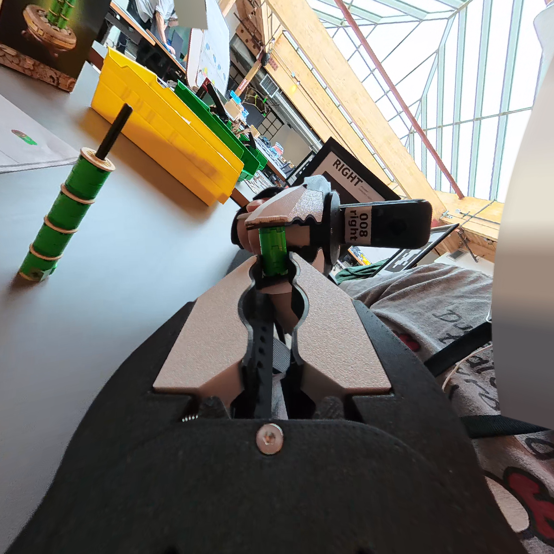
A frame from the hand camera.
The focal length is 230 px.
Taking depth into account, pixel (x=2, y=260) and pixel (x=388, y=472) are 246 millimetres apart.
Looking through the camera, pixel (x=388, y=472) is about 45 millimetres away.
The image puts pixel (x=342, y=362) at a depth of 70 millimetres.
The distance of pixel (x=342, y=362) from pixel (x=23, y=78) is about 549 millimetres.
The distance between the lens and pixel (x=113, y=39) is 3020 millimetres.
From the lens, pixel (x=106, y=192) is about 294 millimetres away.
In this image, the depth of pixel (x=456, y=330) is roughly 278 millimetres.
